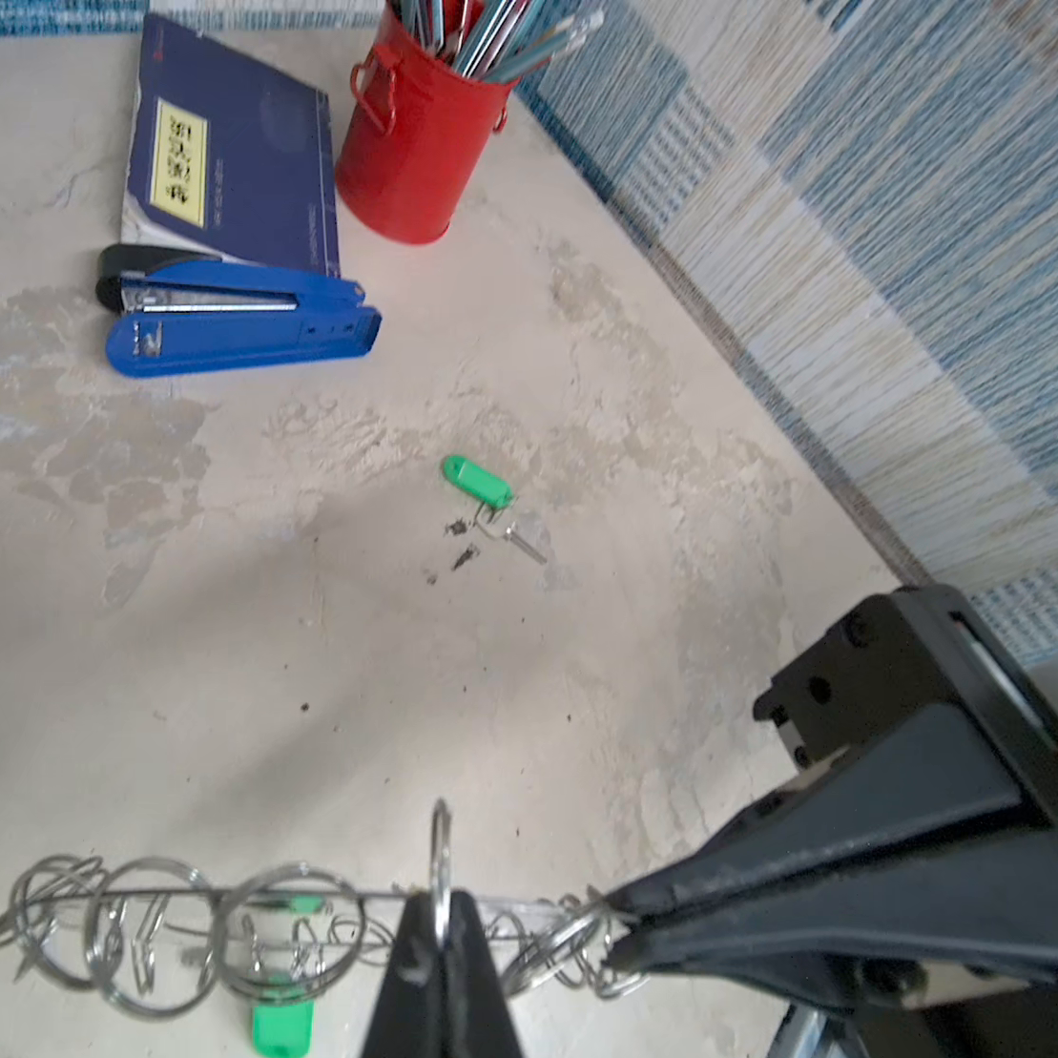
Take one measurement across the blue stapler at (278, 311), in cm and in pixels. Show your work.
True size ≈ 14.5 cm
Edge pixels: (113, 311), (377, 311)
Size in pixels = 377 − 113 = 264 px
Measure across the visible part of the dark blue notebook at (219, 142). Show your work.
True size ≈ 13.3 cm
Edge pixels: (134, 133), (330, 154)
Size in pixels = √((330 − 134)² + (154 − 133)²) = 197 px
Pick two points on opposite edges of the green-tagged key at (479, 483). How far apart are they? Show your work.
True size ≈ 4.9 cm
Edge pixels: (443, 461), (510, 502)
Size in pixels = √((510 − 443)² + (502 − 461)²) = 79 px
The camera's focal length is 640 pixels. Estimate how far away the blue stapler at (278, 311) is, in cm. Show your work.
Depth = focal length × true size ÷ size in pixels = 640 × 14.5 ÷ 264 = 35.2 cm
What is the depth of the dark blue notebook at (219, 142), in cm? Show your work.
Depth = focal length × true size ÷ size in pixels = 640 × 13.3 ÷ 197 = 43.2 cm
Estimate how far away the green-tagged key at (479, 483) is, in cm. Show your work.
Depth = focal length × true size ÷ size in pixels = 640 × 4.9 ÷ 79 = 39.7 cm
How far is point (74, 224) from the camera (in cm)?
36.6
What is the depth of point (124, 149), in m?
0.40
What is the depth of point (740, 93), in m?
0.55
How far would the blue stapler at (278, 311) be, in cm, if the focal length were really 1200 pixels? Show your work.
Depth = focal length × true size ÷ size in pixels = 1200 × 14.5 ÷ 264 = 65.9 cm
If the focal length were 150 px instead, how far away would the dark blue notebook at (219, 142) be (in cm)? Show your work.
Depth = focal length × true size ÷ size in pixels = 150 × 13.3 ÷ 197 = 10.1 cm
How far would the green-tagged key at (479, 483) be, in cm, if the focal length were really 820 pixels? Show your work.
Depth = focal length × true size ÷ size in pixels = 820 × 4.9 ÷ 79 = 50.9 cm
